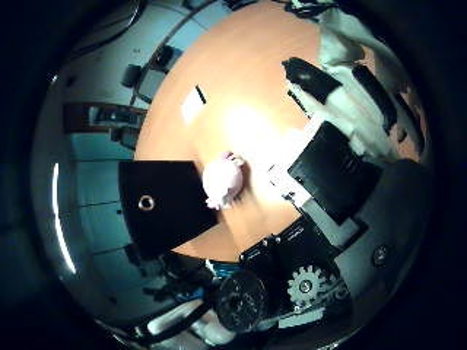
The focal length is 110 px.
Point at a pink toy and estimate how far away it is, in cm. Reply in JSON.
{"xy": [222, 177], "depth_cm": 26.2}
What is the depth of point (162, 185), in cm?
29.2
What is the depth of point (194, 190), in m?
0.379
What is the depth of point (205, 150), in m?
0.408
